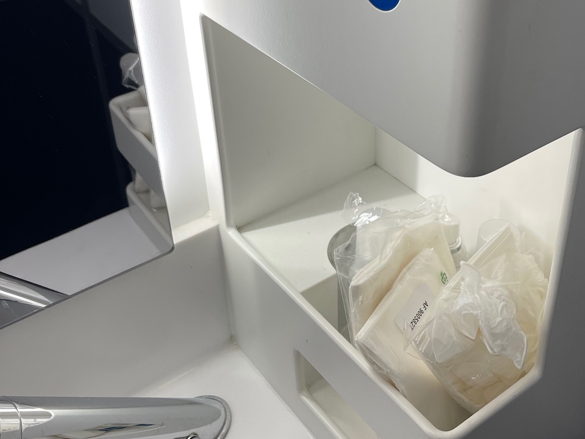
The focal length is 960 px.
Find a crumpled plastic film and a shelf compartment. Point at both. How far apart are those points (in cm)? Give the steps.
Crumpled plastic film: pixel (486, 322), depth ~ 54.4 cm
Shelf compartment: pixel (300, 283), depth ~ 67.6 cm
Offset in the image plane ~ 11.6 cm
Depth offset = 67.6 - 54.4 = 13.2 cm
Total distance = sqrt(offset in the image plane**2 + depth offset**2) = sqrt(11.6**2 + 13.2**2) = 17.6 cm
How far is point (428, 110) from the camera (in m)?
0.466
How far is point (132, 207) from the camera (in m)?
0.675
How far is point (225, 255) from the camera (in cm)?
73.3
